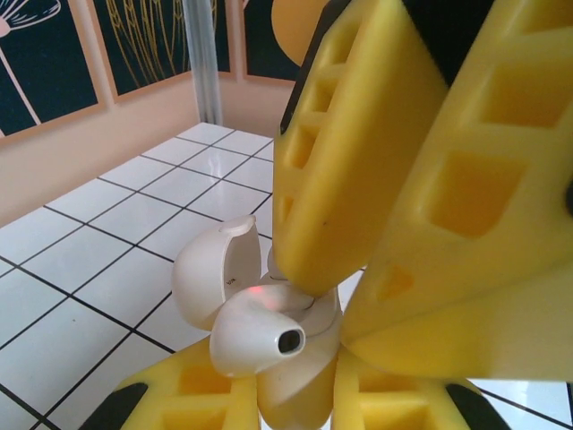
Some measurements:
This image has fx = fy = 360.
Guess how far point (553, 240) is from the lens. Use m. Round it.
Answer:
Approx. 0.03 m.
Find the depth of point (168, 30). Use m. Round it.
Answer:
Approx. 0.70 m.
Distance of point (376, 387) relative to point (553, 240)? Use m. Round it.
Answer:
Approx. 0.05 m.
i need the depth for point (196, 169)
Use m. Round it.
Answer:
Approx. 0.65 m.
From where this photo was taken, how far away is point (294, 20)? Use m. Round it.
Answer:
Approx. 0.67 m.
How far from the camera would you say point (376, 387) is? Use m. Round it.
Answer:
Approx. 0.07 m.
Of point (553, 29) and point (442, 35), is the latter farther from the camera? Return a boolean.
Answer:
True
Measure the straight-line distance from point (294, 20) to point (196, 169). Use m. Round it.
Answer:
Approx. 0.34 m.
